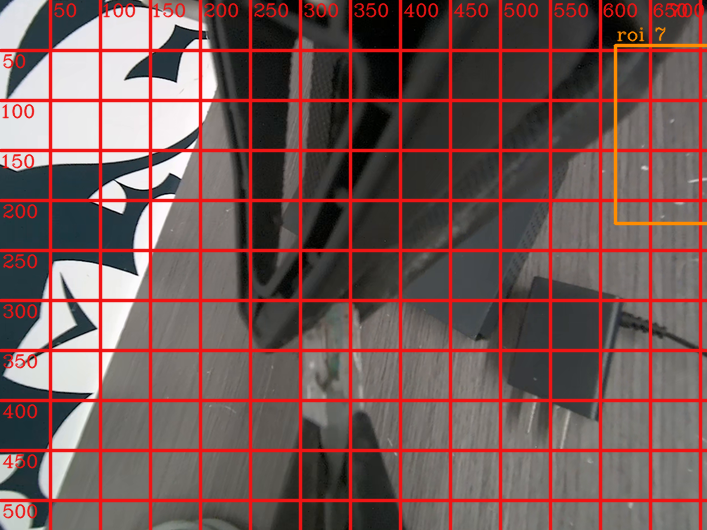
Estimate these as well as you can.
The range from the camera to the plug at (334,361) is 8.0 cm.
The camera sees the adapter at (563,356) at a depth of 17.2 cm.
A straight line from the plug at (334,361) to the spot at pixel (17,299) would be 41.6 cm long.
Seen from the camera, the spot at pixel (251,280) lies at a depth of 8.7 cm.
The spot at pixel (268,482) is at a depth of 25.5 cm.
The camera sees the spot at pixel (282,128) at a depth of 7.6 cm.
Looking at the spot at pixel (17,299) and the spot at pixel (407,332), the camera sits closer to the spot at pixel (407,332).
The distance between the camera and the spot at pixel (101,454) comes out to 35.1 cm.
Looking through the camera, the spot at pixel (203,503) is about 27.6 cm away.
